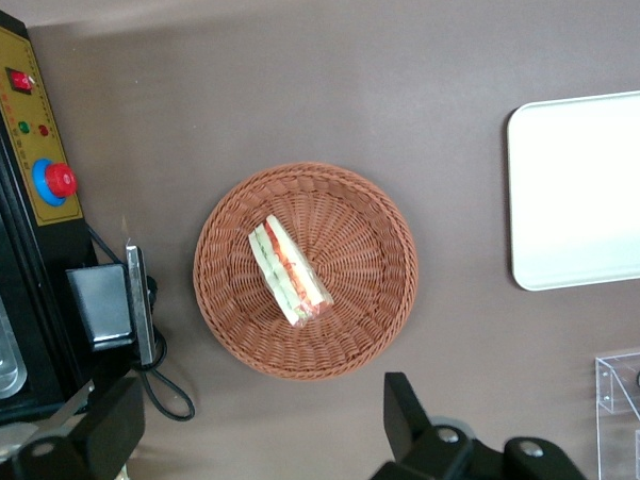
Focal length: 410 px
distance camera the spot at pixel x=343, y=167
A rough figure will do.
From the viewpoint of this photo, the spot at pixel x=343, y=167 is 57 cm away.

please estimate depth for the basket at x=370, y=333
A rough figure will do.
The basket at x=370, y=333 lies at roughly 58 cm from the camera.

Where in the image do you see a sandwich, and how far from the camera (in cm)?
x=288, y=269, 50 cm

